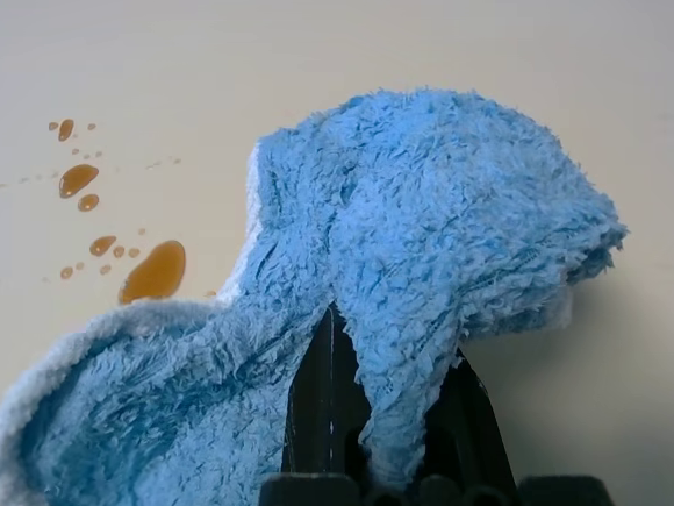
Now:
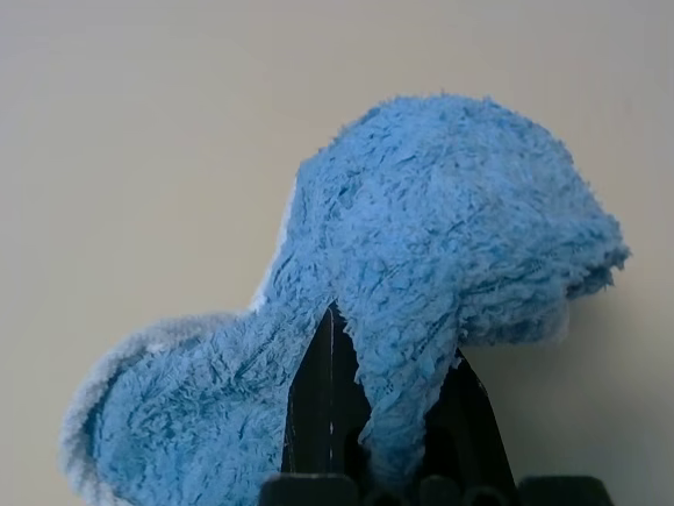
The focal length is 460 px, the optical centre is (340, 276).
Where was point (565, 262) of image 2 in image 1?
moved
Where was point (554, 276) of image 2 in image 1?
moved
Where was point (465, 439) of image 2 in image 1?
on the gripper
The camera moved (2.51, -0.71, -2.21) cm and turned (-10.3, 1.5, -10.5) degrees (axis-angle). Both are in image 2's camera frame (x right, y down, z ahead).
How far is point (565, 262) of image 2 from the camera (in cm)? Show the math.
Same point in image 1: it moved, so can't triangulate
Estimated depth ≈ 8.7 cm
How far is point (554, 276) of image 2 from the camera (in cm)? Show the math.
Same point in image 1: it moved, so can't triangulate
Estimated depth ≈ 8.7 cm
